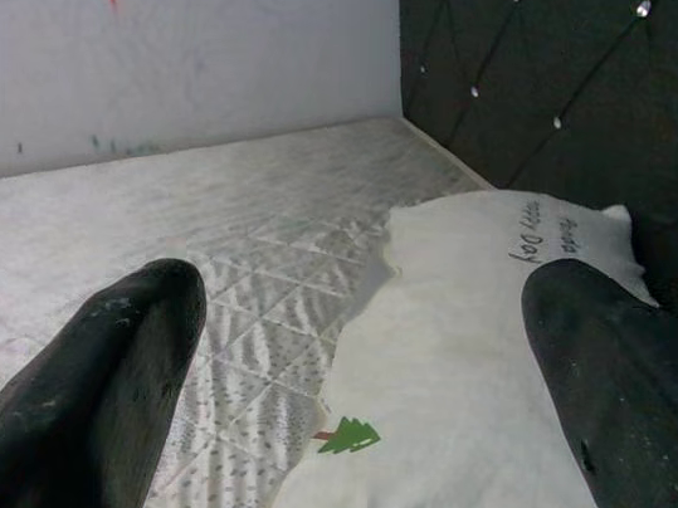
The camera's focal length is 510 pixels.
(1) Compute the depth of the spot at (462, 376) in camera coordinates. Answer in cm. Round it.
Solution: The depth is 40cm.
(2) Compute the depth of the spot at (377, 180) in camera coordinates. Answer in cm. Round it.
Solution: 108cm, roughly.
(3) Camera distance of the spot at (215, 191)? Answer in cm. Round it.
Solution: Somewhere near 110cm.
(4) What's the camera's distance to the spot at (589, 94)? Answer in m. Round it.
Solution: Looks like 0.71m.
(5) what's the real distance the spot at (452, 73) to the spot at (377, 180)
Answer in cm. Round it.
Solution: Estimated: 28cm.
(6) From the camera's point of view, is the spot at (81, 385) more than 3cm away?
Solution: Yep
